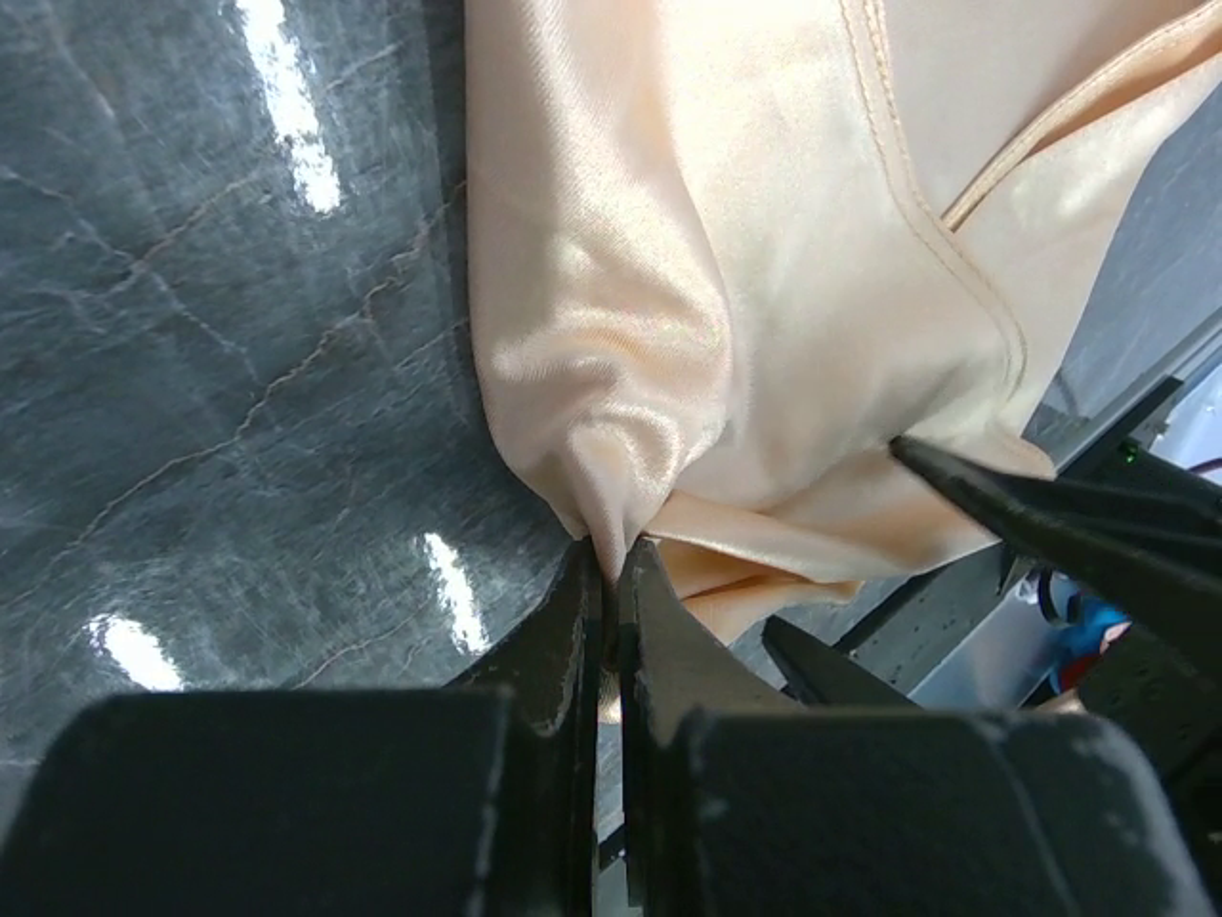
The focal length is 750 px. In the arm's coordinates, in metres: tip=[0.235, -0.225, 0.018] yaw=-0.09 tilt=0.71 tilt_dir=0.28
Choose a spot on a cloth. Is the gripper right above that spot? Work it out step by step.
Cloth: at (787, 234)
Going straight down, the gripper lands at: (573, 520)
Offset right in the picture ≈ 0.059 m
Offset up in the picture ≈ 0.047 m
Picture right, in the arm's axes = (cos(yaw), sin(yaw)) = (cos(-0.09), sin(-0.09)) = (0.996, -0.090)
Picture up, in the arm's axes = (-sin(yaw), cos(yaw)) = (0.090, 0.996)
Move = offset right × picture right + offset up × picture up = 0.059 × (0.996, -0.090) + 0.047 × (0.090, 0.996) = (0.063, 0.042) m
New position = tip + move = (0.235, -0.225) + (0.063, 0.042) = (0.298, -0.183) m
Length of the move = √(0.063² + 0.042²) = 0.076 m
Lined up (within 0.02 m)? 0.076 ≥ 0.02, so no
